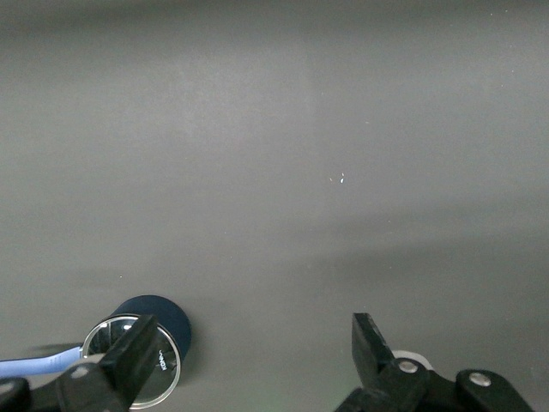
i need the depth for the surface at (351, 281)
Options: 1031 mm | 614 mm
614 mm
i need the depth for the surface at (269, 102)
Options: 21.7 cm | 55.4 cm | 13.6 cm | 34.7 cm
55.4 cm
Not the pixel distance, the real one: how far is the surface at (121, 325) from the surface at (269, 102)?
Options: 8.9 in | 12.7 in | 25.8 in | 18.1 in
18.1 in
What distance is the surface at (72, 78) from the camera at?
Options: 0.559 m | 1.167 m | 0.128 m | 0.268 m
0.559 m
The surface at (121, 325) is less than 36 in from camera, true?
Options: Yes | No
Yes
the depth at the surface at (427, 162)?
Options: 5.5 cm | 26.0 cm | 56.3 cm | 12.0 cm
56.3 cm
